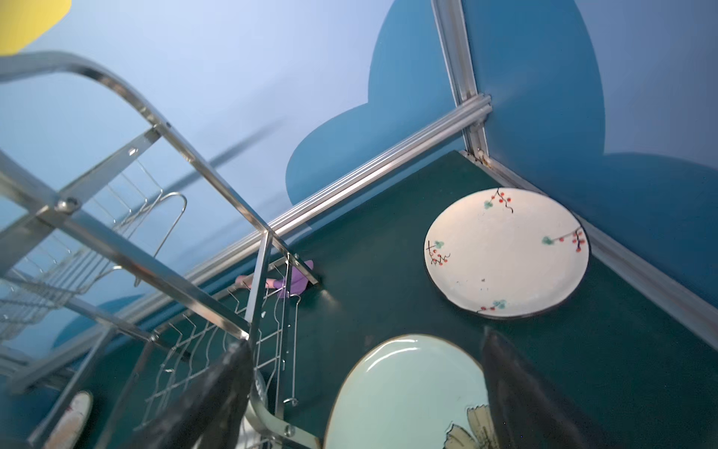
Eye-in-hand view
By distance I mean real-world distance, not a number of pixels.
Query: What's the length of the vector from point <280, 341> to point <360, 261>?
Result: 18.0 cm.
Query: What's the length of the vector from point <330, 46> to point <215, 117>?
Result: 23.5 cm.
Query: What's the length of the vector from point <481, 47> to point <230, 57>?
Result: 41.8 cm.
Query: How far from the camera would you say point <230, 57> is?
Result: 41.3 cm.
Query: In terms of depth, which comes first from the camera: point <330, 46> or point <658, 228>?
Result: Point <658, 228>.
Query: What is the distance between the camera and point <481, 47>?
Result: 42.5 cm.
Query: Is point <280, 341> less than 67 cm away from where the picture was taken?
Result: Yep.
